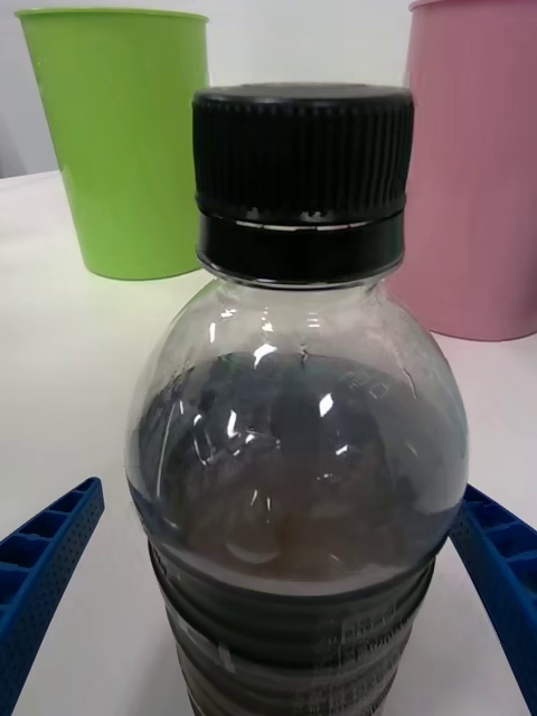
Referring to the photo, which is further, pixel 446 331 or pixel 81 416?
pixel 446 331

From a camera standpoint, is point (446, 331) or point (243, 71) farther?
point (243, 71)

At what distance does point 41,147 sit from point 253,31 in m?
0.802

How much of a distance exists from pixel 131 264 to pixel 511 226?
0.331m

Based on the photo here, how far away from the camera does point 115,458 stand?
0.248 meters

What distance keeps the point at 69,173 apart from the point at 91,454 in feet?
0.935

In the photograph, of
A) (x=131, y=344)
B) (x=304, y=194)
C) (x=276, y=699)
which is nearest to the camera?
(x=304, y=194)

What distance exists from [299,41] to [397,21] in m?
0.121

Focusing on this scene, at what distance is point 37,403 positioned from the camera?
288 millimetres

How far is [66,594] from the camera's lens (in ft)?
0.604

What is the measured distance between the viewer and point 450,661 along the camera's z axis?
0.163 meters

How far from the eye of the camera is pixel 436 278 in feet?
1.116

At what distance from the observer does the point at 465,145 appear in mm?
286

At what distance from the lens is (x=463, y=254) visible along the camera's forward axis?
1.051 feet

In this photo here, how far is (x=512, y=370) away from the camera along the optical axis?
31.9 cm

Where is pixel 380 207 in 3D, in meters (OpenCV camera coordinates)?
(0.020, -0.027, 0.076)

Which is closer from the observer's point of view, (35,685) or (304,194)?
(304,194)

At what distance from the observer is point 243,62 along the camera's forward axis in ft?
1.923

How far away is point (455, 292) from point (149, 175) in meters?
0.281

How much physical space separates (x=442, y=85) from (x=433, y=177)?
0.056 metres

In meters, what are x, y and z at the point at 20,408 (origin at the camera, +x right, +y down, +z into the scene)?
(-0.158, 0.031, 0.284)

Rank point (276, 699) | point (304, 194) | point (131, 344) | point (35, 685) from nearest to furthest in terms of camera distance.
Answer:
1. point (304, 194)
2. point (276, 699)
3. point (35, 685)
4. point (131, 344)

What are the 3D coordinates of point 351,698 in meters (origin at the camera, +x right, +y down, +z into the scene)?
(0.020, 0.078, 0.100)
